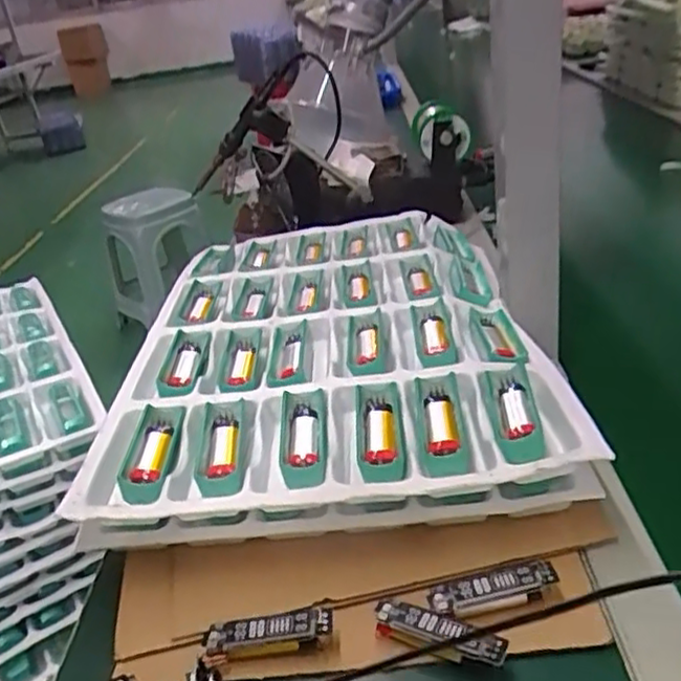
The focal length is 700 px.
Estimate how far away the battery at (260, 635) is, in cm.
37.0
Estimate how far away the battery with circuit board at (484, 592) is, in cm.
37.7
